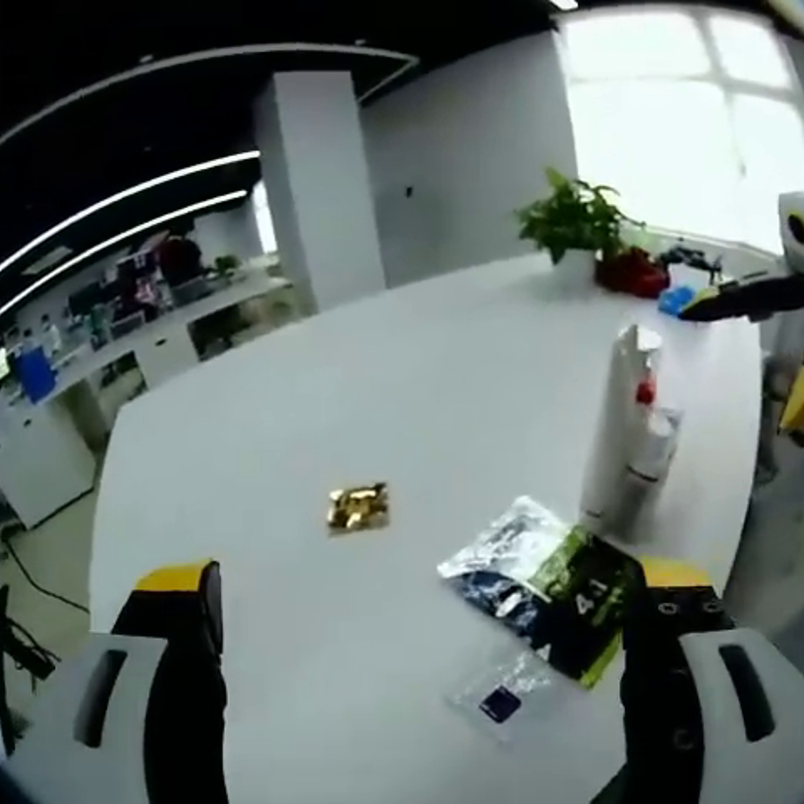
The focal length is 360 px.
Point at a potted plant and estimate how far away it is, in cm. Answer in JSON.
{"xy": [578, 218], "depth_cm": 84.5}
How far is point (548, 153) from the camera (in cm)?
180.8
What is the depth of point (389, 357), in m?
0.697
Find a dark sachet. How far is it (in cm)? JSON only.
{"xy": [575, 600], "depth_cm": 22.7}
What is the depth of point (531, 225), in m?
0.943
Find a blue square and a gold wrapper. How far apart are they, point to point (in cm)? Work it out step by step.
Blue square: pixel (503, 695), depth ≈ 17.8 cm
Gold wrapper: pixel (360, 505), depth ≈ 36.7 cm
Gap in the image plane ≈ 14.9 cm
Depth gap = 36.7 − 17.8 = 18.9 cm
Distance = √(gap in the image plane² + depth gap²) = √(14.9² + 18.9²) = 24.1 cm
